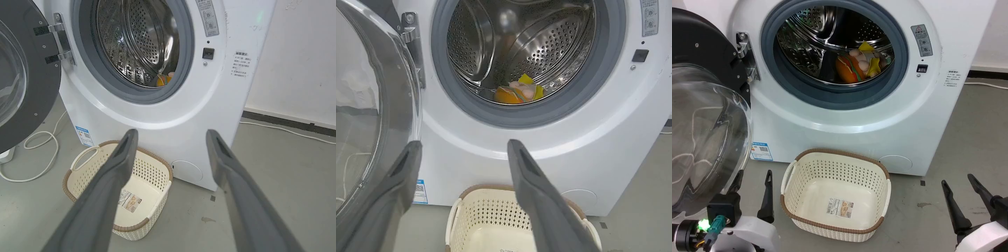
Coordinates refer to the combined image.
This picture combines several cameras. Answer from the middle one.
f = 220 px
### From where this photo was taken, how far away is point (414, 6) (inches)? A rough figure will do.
Roughly 14 inches from the viewpoint.

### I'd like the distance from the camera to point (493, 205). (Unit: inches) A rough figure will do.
Estimated at 23 inches.

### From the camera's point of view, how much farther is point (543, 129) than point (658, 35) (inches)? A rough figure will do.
Point (543, 129) is farther by 4 inches.

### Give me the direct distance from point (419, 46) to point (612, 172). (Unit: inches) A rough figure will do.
Around 21 inches, point to point.

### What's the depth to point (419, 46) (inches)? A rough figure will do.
Roughly 15 inches.

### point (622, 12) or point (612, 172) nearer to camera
Point (622, 12) is closer.

